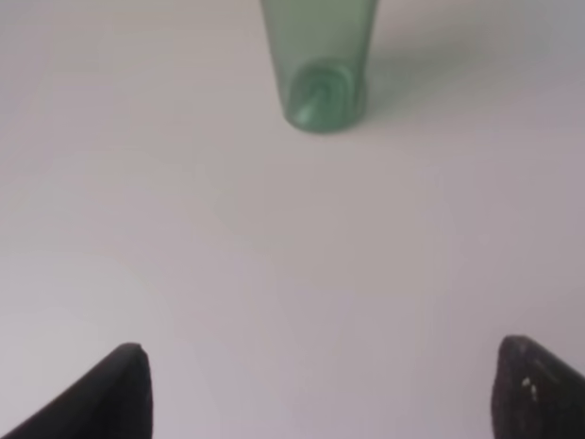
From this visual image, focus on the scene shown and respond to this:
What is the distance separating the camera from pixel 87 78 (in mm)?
432

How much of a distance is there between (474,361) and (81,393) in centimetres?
27.8

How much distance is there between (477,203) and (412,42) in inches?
5.32

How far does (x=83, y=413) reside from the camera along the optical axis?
0.093m

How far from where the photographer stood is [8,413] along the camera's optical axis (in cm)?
34.5

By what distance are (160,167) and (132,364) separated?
30.3 cm

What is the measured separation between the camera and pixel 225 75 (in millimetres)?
428

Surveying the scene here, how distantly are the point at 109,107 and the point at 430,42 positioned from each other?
0.789 feet

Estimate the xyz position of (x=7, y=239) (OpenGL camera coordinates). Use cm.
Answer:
(-19.0, -1.3, -38.7)

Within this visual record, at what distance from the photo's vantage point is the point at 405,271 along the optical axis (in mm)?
359

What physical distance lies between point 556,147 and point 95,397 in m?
0.366

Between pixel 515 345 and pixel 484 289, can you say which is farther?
pixel 484 289

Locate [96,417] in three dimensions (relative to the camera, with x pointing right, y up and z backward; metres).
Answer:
(-0.033, -0.033, -0.097)

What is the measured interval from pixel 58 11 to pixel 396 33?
0.866ft

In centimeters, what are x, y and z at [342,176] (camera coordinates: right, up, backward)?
(3.4, 3.0, -39.2)

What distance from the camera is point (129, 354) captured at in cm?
11.5

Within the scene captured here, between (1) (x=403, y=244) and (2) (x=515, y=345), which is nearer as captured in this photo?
(2) (x=515, y=345)

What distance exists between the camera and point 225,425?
1.086ft

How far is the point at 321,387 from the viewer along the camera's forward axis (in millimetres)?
335

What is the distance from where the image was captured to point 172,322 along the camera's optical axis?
14.08 inches
